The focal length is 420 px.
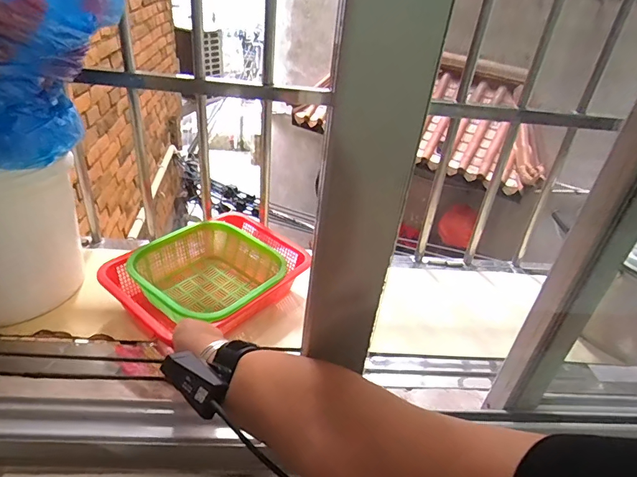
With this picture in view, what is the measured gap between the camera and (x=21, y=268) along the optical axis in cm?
62.5

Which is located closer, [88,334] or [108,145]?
[88,334]

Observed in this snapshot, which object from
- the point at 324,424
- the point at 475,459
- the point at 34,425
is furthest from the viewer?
the point at 34,425

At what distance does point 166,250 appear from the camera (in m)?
0.746

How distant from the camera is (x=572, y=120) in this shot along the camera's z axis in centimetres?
76.3

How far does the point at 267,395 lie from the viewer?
34.5 centimetres

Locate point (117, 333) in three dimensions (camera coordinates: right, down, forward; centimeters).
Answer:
(-31.2, 14.8, 65.4)

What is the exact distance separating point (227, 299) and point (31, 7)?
0.475 metres

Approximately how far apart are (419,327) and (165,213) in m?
2.403

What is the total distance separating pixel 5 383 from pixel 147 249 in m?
0.267

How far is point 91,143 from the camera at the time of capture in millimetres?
1568

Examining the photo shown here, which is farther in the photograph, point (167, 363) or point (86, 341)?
point (86, 341)

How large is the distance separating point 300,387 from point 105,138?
171.0cm

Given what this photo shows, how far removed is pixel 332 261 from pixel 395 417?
0.423 feet

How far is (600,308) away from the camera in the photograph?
69.9 cm

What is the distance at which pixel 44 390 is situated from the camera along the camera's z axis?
1.867ft

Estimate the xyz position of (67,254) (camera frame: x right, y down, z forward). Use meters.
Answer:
(-0.406, 0.027, 0.681)

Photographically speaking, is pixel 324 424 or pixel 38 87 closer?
pixel 324 424

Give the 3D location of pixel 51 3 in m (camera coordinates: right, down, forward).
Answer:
(-0.310, -0.273, 0.489)

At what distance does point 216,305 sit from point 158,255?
136 millimetres

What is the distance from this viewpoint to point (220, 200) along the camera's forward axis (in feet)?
9.424

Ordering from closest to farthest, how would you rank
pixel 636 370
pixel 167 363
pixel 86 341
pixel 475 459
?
pixel 475 459 < pixel 167 363 < pixel 86 341 < pixel 636 370

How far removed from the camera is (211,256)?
0.798 meters
